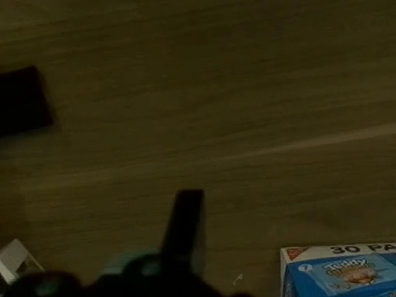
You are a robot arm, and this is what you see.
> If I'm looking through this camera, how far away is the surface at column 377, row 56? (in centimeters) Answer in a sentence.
From the lens, the surface at column 377, row 56 is about 61.4 cm away.
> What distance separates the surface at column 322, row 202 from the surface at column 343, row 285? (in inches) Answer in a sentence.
The estimated distance from the surface at column 343, row 285 to the surface at column 322, row 202 is 4.6 in.
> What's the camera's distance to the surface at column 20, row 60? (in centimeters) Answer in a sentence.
In camera coordinates, the surface at column 20, row 60 has a depth of 61.9 cm.
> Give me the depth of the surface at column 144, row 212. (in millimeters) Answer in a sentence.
Looking through the camera, the surface at column 144, row 212 is about 659 mm away.
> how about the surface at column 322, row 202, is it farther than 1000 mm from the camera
No
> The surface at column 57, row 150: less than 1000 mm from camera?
Yes
